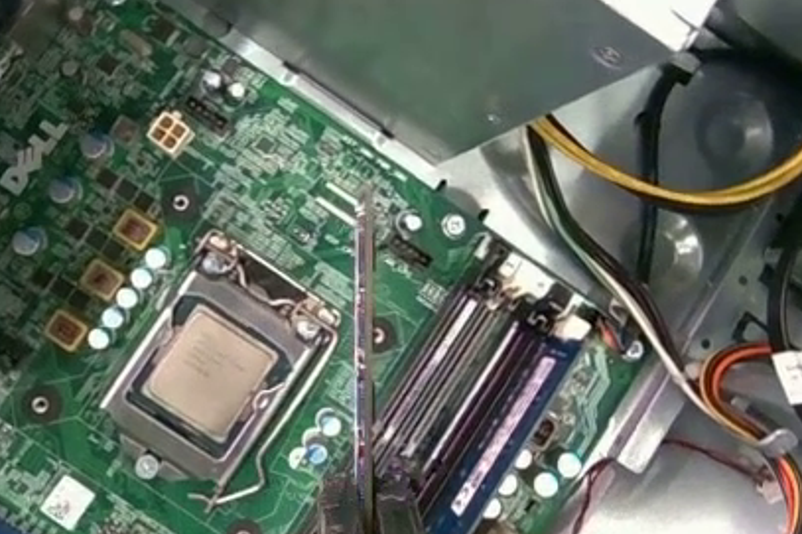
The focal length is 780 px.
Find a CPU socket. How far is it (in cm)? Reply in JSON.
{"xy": [209, 379], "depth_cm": 23.8}
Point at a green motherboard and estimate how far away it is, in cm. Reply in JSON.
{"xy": [131, 158], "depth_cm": 24.7}
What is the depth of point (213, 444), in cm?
23.9
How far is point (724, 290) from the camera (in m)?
0.268
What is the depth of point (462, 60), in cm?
17.0
